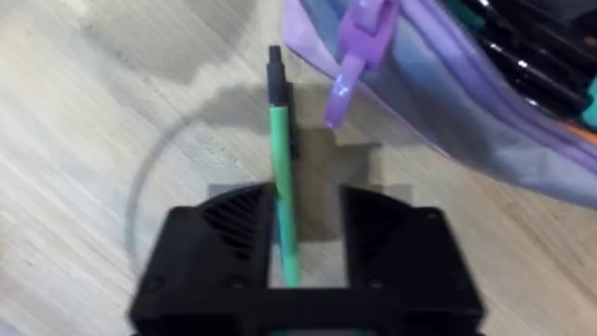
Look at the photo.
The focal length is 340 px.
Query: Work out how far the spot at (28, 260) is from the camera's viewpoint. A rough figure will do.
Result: about 21 centimetres
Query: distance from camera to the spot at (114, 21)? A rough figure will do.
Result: about 19 centimetres
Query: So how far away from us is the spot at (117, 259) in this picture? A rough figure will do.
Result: about 21 centimetres
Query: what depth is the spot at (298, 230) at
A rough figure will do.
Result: about 21 centimetres
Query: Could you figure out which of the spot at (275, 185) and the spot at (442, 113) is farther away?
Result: the spot at (275, 185)
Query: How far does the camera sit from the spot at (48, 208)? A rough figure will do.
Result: about 21 centimetres
